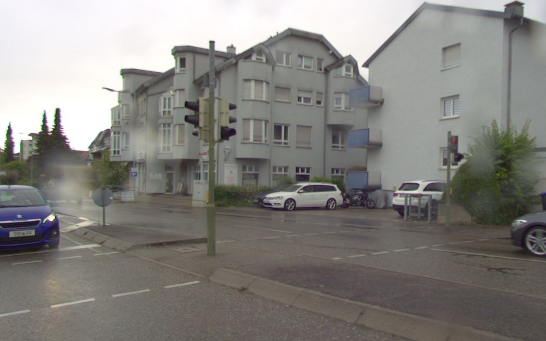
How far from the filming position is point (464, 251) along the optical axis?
14335 mm

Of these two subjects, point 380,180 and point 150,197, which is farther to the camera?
point 150,197

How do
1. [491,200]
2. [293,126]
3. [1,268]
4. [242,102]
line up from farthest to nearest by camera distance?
[293,126] → [242,102] → [491,200] → [1,268]

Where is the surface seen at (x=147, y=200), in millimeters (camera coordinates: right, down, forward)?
(-10127, 2445, 36683)

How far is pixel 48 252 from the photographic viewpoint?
10.2 m

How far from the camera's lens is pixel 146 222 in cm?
1788

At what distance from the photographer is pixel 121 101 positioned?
4770 centimetres

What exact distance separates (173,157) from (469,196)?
90.8 feet

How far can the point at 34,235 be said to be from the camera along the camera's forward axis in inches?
395

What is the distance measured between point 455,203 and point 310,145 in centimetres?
2097

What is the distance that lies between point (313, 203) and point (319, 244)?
43.2 ft

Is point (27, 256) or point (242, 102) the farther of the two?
point (242, 102)

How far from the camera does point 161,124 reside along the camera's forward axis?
3863 cm

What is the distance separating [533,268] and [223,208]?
1678cm

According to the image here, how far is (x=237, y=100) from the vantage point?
105 feet

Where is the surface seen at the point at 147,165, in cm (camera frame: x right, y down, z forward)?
(-1099, -38, 4014)

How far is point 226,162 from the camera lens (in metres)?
32.1

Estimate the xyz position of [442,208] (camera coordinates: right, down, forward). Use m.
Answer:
(6.15, 1.35, 15.24)

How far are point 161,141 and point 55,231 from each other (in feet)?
95.2

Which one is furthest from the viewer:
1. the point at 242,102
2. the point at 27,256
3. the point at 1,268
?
the point at 242,102

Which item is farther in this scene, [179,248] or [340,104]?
[340,104]

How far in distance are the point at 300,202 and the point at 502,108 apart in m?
11.0

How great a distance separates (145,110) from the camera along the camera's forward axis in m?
42.3
